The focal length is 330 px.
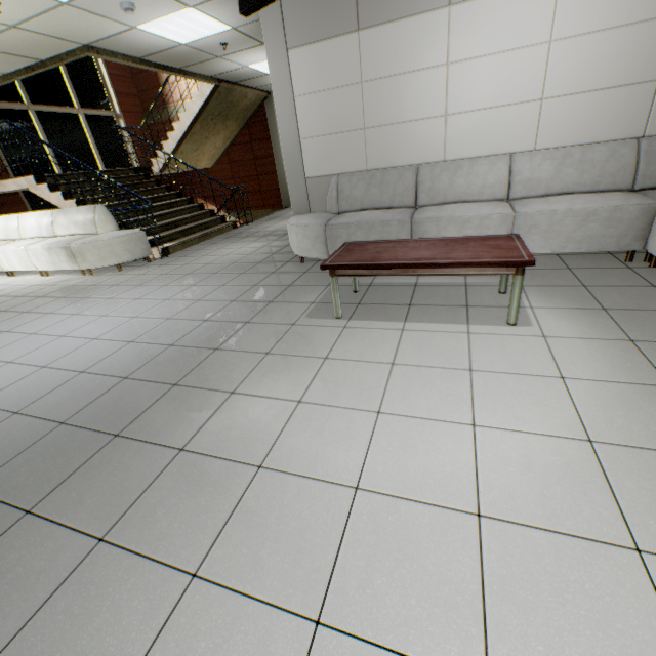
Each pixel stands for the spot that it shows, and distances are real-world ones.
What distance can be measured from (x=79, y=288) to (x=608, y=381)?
21.3ft

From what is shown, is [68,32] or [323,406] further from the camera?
[68,32]

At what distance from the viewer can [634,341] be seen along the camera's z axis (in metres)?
2.17

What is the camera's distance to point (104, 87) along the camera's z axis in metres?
10.4

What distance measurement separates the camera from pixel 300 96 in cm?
437

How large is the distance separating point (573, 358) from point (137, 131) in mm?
14132

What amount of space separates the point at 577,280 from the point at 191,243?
6.86 meters

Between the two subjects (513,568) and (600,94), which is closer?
(513,568)

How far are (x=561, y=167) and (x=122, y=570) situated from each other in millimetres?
4978

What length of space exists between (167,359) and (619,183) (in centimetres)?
489

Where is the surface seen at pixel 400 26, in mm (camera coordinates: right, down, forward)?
(818, -3419, 3715)

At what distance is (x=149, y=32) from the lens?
487 cm

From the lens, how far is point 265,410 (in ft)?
6.63

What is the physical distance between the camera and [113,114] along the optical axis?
10648 millimetres

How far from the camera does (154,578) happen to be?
4.08 feet

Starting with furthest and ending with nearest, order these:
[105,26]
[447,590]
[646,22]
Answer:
[105,26]
[646,22]
[447,590]

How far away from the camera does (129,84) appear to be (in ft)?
36.0

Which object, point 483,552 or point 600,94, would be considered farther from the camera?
point 600,94

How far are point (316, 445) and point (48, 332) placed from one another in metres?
3.65

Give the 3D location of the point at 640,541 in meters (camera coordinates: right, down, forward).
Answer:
(1.10, 0.75, 1.15)

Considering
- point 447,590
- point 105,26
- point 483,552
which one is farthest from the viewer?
point 105,26

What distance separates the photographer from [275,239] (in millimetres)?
6707

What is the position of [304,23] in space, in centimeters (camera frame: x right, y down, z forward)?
(-28, -370, 398)
